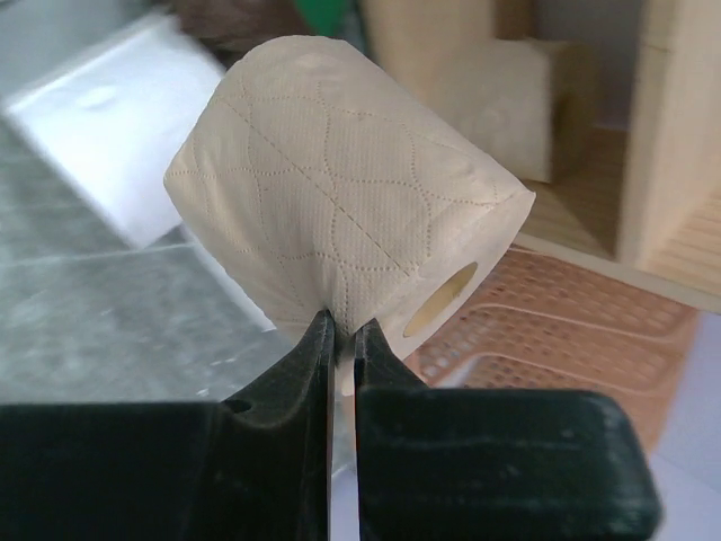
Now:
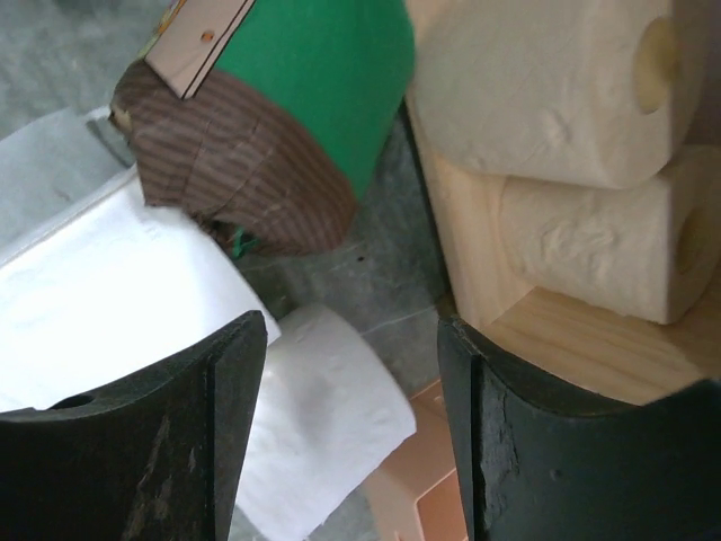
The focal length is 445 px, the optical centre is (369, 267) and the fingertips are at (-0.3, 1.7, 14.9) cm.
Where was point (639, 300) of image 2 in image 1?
[523, 164]
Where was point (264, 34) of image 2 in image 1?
out of view
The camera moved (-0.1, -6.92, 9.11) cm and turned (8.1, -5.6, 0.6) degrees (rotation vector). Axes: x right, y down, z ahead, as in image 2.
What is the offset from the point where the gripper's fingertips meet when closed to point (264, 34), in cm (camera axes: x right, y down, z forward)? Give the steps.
Same point in image 1: out of view, so can't triangulate
Depth by eye: about 16.4 cm
Right of the camera = (x - centre x) * depth / focal length = (264 - 369) * 16.4 / 445 = -3.9 cm
Down from the camera = (y - centre y) * depth / focal length = (34 - 267) * 16.4 / 445 = -8.6 cm
From the fingertips = (right, down, depth) - fingertips = (-3.9, -8.6, 16.4) - (-0.3, 1.7, 14.9) = (-3.6, -10.3, 1.5) cm
Is that point where the fingertips would close? no
